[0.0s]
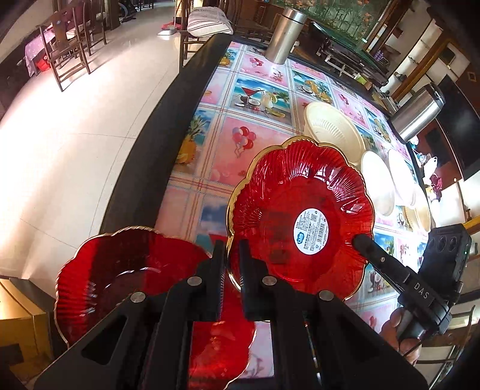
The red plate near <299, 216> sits 16 cm from the camera.
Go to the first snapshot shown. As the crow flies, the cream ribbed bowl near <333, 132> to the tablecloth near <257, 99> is 17 cm.
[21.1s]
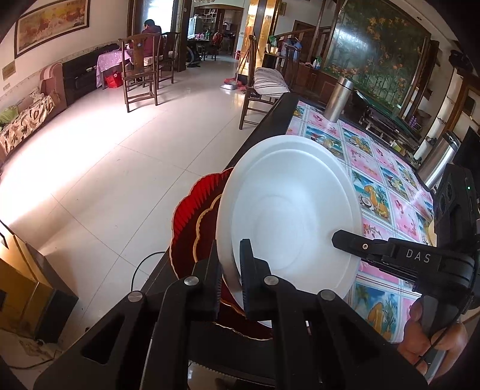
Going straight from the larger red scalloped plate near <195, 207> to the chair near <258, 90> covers 149 cm.
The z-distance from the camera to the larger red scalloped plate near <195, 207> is 20 cm.
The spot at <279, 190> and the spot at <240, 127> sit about 187 cm from each other.
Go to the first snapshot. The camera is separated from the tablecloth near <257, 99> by 33 cm.
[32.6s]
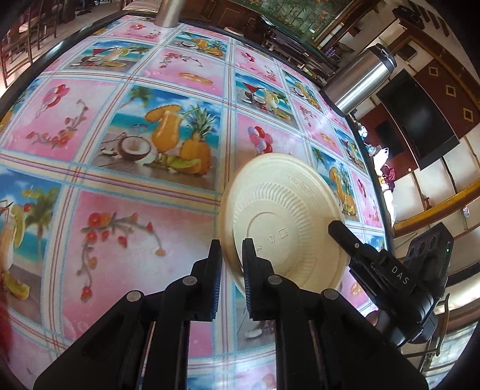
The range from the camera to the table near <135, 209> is 14 cm.
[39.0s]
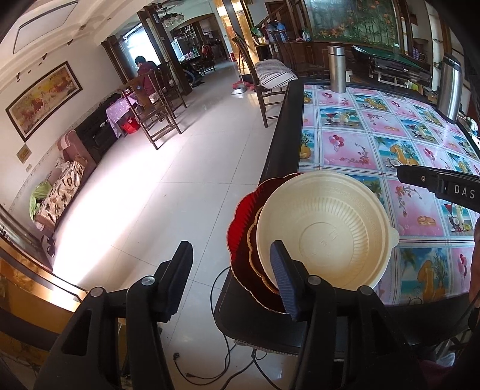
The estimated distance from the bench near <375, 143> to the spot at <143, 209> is 175 cm.
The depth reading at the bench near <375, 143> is 33 cm.
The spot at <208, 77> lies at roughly 435 cm from the camera.
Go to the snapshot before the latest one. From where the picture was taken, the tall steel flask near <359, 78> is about 37 cm away.
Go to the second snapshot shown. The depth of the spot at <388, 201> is 35 cm.
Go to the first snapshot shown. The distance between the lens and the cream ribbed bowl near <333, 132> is 33 cm.
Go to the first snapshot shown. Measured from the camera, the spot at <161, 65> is 148 cm away.
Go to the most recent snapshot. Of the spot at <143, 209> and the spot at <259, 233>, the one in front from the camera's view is the spot at <259, 233>.
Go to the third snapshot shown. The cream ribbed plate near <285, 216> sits 19 cm from the camera.
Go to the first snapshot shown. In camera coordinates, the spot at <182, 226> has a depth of 22 cm.
